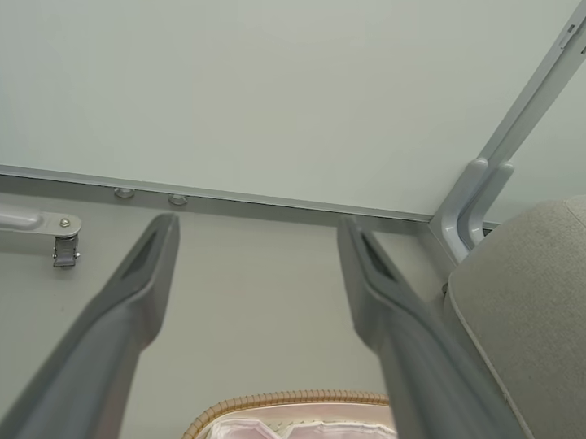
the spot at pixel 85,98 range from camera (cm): 56.3
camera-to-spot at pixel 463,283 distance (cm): 64.4
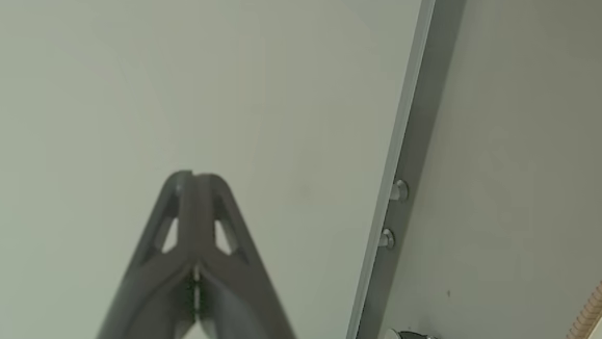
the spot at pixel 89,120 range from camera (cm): 64.4
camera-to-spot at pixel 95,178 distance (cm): 68.8
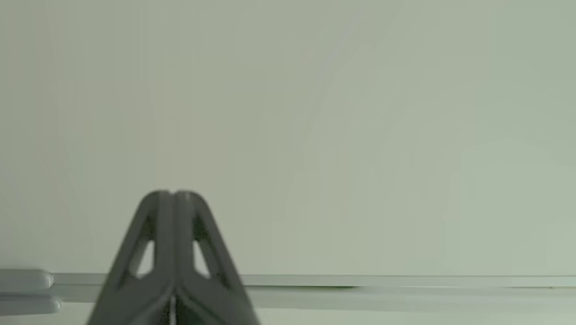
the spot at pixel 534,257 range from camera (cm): 83.3
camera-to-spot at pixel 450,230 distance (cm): 79.1
